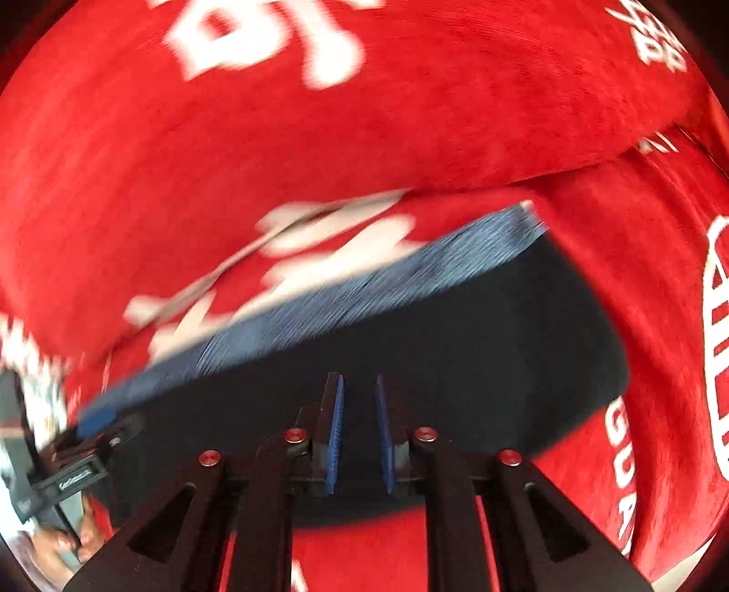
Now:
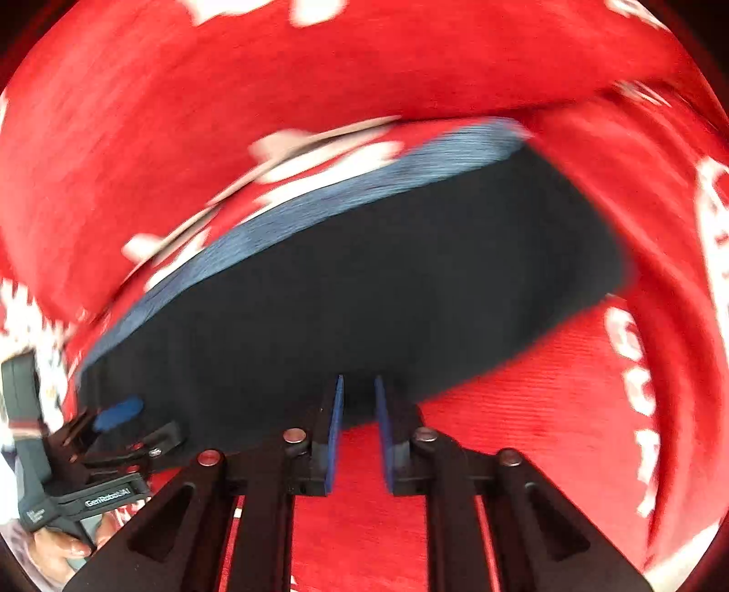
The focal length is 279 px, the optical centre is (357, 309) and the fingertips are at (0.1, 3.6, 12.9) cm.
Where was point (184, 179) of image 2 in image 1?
[185, 251]
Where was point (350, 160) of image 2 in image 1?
[364, 237]
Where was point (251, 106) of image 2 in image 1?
[255, 180]
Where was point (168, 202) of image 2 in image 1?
[169, 269]
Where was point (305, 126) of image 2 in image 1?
[313, 200]
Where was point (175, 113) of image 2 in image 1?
[170, 185]
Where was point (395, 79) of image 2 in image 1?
[415, 154]
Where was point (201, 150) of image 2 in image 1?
[201, 224]
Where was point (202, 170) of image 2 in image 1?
[204, 243]
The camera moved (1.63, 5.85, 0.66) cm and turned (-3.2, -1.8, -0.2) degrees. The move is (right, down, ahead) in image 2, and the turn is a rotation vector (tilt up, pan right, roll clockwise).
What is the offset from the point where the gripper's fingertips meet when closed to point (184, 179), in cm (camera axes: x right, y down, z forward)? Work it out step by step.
In image 1: (185, 251)
Lens distortion: too large to triangulate
Depth by eye: about 20.7 cm
Right of the camera: about -16.5 cm
Down from the camera: about -12.4 cm
From the fingertips = (right, down, depth) - fingertips = (-16.5, -12.4, 20.7) - (0.1, 3.6, 12.9) = (-16.6, -16.0, 7.8) cm
Between the fingers? no
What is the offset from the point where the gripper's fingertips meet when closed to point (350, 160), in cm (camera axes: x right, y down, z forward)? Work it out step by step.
In image 1: (364, 237)
Lens distortion: too large to triangulate
Depth by eye: about 22.2 cm
Right of the camera: about -0.6 cm
Down from the camera: about -13.2 cm
From the fingertips = (right, down, depth) - fingertips = (-0.6, -13.2, 22.2) - (0.1, 3.6, 12.9) = (-0.7, -16.8, 9.3) cm
Between the fingers? no
